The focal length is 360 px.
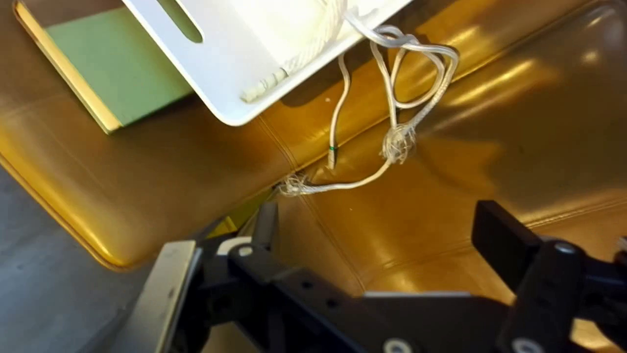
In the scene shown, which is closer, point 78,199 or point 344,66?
point 78,199

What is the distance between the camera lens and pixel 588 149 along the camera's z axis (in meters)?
0.391

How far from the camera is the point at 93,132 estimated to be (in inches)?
13.45

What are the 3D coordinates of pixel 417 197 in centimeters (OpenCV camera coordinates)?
(13.9, 2.7, 48.4)

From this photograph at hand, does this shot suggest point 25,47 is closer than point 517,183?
Yes

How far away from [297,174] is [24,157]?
0.306 meters

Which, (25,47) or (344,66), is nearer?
(25,47)

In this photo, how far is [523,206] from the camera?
441mm

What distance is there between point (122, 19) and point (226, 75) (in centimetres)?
11.3

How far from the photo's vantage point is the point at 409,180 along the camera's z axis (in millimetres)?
477

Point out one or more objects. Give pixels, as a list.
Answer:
- rope [398,144]

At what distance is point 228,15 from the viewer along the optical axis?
0.422m

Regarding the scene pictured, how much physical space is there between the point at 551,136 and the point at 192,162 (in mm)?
402

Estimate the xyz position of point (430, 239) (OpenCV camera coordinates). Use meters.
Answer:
(0.163, 0.088, 0.503)

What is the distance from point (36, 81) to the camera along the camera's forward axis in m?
0.322

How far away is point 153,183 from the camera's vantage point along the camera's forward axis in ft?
1.199

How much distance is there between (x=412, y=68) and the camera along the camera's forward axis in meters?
0.415

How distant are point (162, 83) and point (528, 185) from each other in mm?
432
